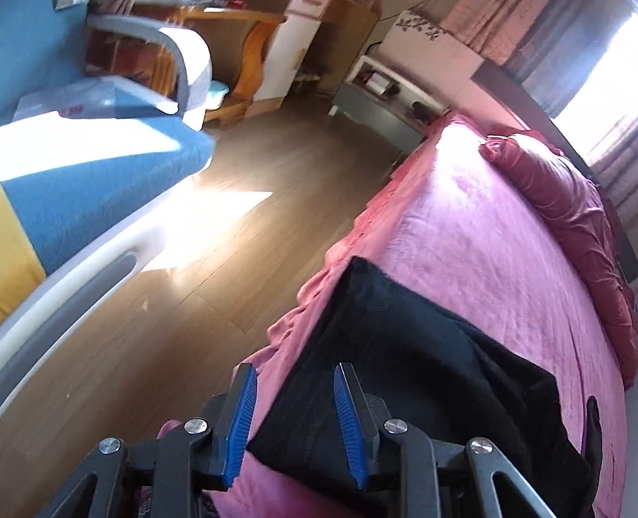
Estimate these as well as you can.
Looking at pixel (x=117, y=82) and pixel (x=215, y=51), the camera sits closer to pixel (x=117, y=82).
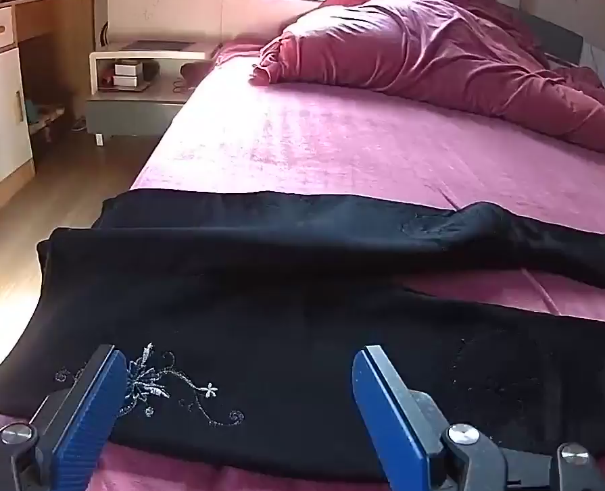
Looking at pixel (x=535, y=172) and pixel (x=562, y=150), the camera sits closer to pixel (x=535, y=172).
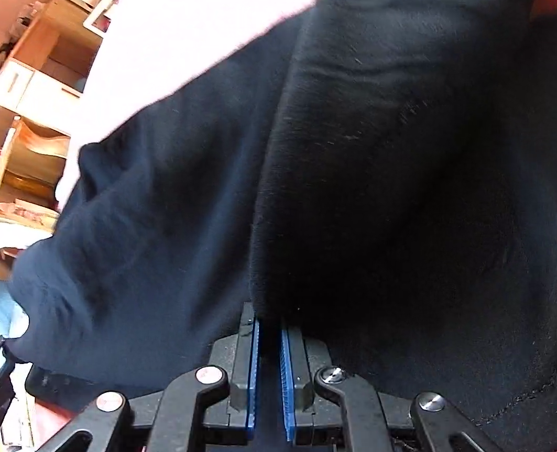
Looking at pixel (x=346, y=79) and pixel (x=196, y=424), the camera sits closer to pixel (x=196, y=424).
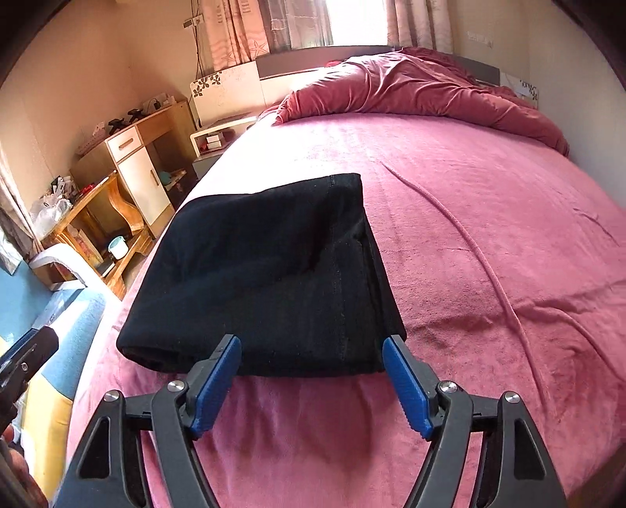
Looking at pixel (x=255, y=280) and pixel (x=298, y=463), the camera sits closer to pixel (x=298, y=463).
